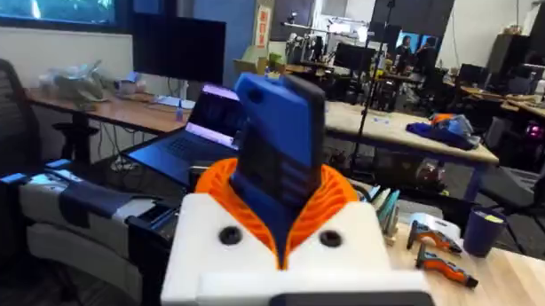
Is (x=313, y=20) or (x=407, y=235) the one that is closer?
(x=407, y=235)

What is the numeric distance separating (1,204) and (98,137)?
8.480 feet

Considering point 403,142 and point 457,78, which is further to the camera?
point 457,78

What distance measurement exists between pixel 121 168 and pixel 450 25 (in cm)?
615.3

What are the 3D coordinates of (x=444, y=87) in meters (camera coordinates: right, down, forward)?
(3.076, -1.180, 5.781)

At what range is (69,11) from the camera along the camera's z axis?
235.6 cm

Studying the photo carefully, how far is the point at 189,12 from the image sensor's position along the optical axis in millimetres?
3055

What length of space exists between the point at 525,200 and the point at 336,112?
1487 millimetres

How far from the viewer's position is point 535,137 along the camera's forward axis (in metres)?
4.162

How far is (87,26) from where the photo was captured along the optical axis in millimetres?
2472

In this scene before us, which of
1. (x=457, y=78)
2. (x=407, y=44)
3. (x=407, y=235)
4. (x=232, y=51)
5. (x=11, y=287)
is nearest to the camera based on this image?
(x=407, y=235)

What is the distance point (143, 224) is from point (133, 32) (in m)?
1.996

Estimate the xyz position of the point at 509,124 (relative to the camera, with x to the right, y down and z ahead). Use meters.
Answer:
(3.299, -0.396, 4.477)

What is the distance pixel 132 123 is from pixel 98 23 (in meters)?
1.419

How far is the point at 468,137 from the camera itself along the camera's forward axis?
216.5cm

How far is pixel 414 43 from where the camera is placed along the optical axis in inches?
244.02

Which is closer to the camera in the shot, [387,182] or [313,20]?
[387,182]

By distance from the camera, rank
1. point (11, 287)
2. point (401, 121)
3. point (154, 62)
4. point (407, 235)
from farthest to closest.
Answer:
point (401, 121), point (154, 62), point (11, 287), point (407, 235)

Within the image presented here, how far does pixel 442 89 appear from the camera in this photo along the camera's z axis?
580.1 cm

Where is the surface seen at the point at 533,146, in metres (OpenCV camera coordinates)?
(3.396, -0.081, 4.199)

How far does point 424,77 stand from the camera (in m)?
5.895

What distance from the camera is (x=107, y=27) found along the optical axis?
2646 mm

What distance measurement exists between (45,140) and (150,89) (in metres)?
0.764
